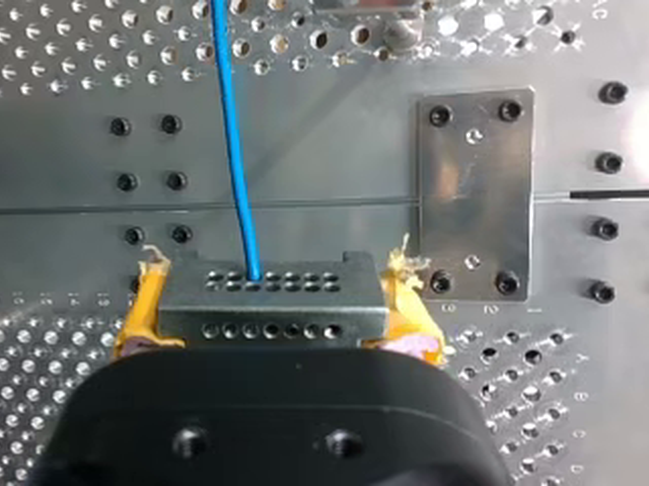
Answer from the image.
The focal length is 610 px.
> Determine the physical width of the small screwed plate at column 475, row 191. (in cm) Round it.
Just about 5 cm.
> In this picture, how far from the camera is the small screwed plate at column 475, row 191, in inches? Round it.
Looks like 11 in.
